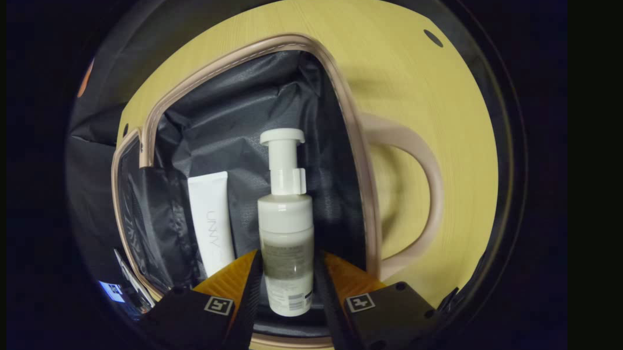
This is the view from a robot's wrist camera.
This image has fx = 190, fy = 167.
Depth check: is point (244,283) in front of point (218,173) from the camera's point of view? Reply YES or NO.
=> YES
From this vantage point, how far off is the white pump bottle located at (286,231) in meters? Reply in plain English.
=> 0.106 m, roughly.
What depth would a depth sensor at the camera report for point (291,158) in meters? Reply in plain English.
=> It's roughly 0.115 m from the lens.
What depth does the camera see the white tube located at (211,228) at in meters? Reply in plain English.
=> Its depth is about 0.188 m.
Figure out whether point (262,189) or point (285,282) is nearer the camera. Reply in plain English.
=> It's point (285,282).
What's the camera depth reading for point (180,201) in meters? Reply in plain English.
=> 0.197 m.
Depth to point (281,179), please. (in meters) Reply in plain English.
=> Maybe 0.113 m.
